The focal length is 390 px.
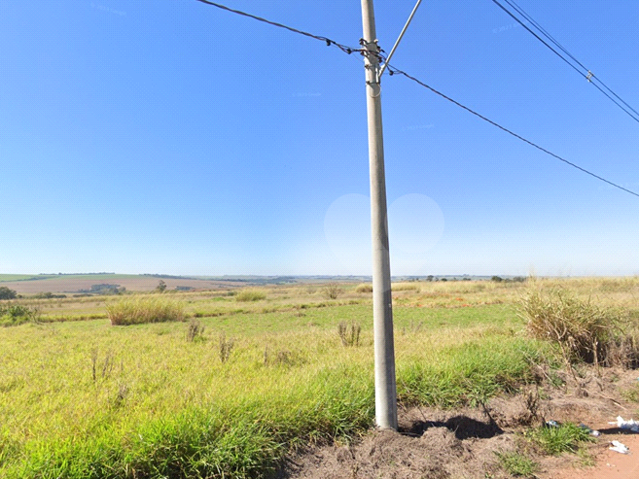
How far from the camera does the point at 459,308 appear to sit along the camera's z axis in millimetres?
26806

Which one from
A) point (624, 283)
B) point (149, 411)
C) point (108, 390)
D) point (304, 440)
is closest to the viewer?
point (304, 440)

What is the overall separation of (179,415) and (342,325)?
784cm

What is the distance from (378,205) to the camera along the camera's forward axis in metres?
4.37

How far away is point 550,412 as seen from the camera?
15.3ft

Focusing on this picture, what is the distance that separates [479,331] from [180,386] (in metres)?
8.22

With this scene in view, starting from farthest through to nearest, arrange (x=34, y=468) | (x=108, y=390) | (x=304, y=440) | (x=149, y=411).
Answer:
(x=108, y=390), (x=149, y=411), (x=304, y=440), (x=34, y=468)

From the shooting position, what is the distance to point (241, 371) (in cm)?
765

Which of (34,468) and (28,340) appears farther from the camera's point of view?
(28,340)

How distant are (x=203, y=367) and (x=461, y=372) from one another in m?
5.34

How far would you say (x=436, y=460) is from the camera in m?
3.58

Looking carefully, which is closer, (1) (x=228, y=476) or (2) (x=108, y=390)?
(1) (x=228, y=476)

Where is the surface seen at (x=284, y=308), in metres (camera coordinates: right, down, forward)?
(-2.62, 5.90, 34.05)

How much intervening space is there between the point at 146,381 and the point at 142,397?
1531 mm

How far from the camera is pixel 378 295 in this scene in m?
4.34

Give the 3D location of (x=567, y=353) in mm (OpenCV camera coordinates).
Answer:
(4830, 2223, 6867)

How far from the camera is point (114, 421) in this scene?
179 inches

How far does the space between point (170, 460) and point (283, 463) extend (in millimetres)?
949

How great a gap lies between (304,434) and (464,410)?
211 centimetres

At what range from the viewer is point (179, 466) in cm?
354

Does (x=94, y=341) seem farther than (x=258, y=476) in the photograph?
Yes

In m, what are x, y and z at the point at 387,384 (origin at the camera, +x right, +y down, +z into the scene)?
(0.77, 1.59, 4.20)

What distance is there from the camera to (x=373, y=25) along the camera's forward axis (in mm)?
4761
